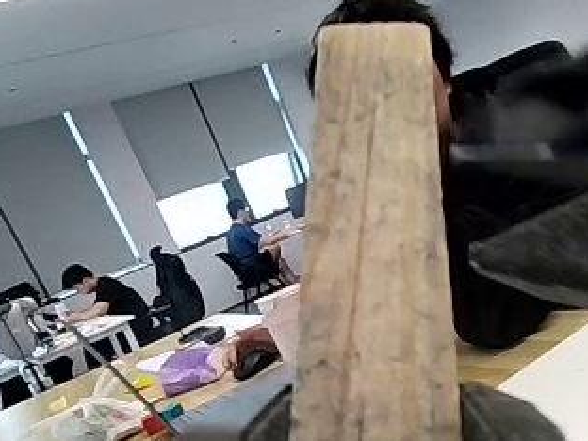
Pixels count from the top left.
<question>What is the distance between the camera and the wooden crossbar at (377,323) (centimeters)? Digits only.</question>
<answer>9.4</answer>
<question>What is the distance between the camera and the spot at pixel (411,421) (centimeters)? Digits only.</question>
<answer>8.1</answer>
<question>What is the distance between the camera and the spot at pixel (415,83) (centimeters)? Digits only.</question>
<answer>13.3</answer>
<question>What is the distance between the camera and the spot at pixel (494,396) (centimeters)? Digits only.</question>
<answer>7.9</answer>
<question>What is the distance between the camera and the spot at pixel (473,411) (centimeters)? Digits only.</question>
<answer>7.7</answer>
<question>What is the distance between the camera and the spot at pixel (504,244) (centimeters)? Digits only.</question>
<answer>12.6</answer>
